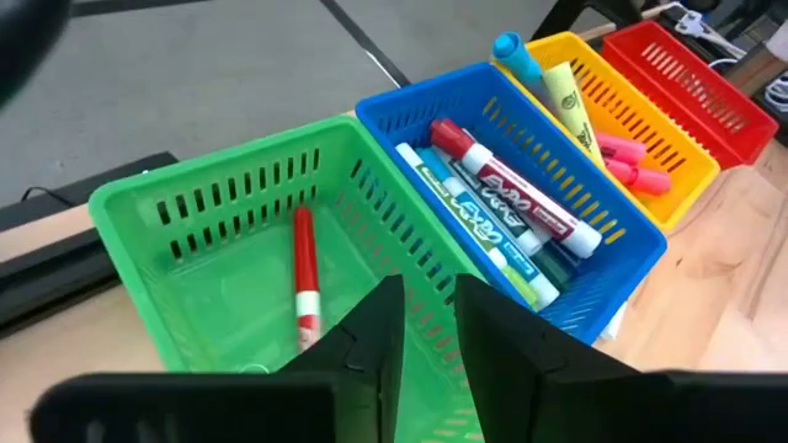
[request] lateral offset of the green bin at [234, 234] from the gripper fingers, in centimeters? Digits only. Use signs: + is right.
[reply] -8.9
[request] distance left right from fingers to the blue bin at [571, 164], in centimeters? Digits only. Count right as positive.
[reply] 9.5
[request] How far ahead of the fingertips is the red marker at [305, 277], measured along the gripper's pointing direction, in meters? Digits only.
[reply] 0.072
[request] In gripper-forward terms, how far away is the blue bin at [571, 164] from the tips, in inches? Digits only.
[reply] 5.6
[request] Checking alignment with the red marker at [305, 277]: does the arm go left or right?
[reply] left
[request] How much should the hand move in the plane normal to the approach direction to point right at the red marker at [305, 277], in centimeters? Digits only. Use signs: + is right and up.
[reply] (-5.3, -3.2)
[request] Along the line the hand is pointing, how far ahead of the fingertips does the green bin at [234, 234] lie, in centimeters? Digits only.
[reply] 8.3
